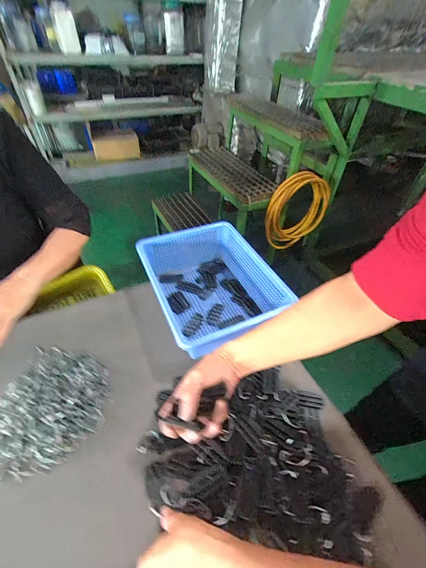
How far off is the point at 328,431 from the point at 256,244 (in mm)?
1200

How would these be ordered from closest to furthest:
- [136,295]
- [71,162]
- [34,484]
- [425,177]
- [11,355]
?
[34,484] → [11,355] → [136,295] → [425,177] → [71,162]

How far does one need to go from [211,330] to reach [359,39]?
2315mm

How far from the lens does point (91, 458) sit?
15.28 inches

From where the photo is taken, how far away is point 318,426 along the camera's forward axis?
0.428 metres

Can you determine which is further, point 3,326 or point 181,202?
point 181,202

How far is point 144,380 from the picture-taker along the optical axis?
47.3cm

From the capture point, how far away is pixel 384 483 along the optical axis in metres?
0.380

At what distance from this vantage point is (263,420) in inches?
16.45

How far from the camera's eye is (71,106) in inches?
74.64

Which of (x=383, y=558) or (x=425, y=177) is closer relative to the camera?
(x=383, y=558)

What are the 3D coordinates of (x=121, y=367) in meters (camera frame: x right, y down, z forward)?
(-0.172, 0.157, 0.487)

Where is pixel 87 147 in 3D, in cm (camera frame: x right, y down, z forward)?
(-114.3, -124.5, 235.8)

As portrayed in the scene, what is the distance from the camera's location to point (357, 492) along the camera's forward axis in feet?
1.212

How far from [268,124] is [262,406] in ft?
4.712

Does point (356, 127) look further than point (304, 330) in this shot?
Yes

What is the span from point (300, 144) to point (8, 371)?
1301 mm

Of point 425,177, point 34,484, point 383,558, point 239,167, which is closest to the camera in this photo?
point 383,558

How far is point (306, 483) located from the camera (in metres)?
0.365

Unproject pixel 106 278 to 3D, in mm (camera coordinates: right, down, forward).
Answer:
(-281, -14, 683)

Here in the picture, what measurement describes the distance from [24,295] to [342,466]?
24.50 inches

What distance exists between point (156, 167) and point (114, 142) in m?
0.455

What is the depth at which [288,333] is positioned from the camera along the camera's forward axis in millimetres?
356
